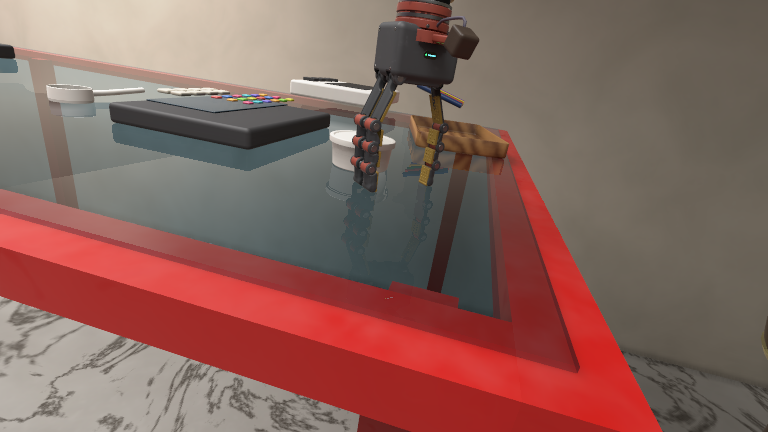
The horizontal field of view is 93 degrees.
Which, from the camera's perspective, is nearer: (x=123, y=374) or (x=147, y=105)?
(x=147, y=105)

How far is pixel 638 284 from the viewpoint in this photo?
5.450ft

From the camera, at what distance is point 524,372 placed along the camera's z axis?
8.35 inches

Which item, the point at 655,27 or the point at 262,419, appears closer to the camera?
the point at 262,419

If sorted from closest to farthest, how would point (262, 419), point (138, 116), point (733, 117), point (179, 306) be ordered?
point (179, 306) → point (138, 116) → point (262, 419) → point (733, 117)

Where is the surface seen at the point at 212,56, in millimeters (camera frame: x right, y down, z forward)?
(-838, -780, 1803)

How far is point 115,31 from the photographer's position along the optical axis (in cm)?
188.7

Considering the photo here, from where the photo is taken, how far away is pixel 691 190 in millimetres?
1489

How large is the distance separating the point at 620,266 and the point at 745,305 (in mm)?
518

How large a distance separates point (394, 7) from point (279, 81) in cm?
63.0

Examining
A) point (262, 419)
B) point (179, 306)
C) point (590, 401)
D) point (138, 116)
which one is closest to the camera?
point (590, 401)

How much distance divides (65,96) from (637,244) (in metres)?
1.97

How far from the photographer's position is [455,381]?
0.20 meters

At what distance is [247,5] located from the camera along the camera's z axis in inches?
66.16

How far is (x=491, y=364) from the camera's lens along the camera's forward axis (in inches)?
8.44

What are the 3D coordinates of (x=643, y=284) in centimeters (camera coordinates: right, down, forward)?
(116.5, 30.8, 165.6)

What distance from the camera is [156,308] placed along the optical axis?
236 millimetres

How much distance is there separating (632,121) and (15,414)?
7.608 feet

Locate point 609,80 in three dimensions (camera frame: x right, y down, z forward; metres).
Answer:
(0.877, -0.527, 1.434)

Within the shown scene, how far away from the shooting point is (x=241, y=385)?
4.261ft

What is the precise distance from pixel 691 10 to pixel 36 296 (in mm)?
1868

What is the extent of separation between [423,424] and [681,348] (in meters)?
2.08
